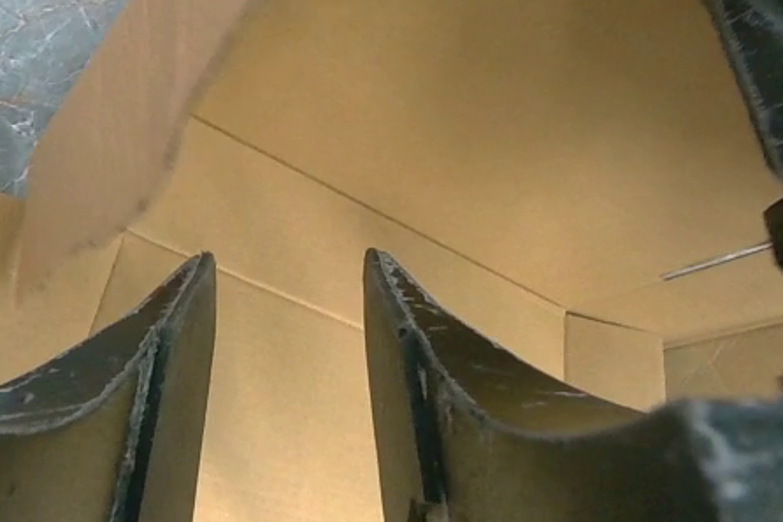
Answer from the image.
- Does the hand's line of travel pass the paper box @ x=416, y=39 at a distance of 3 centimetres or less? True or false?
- False
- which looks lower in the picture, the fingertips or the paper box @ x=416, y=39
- The fingertips are lower in the picture.
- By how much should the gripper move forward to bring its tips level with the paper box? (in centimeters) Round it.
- The remaining forward travel before the fingers are even with the paper box is 11 centimetres.
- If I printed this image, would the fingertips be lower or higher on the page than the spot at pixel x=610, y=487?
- In the image, the fingertips appear higher than the spot at pixel x=610, y=487.
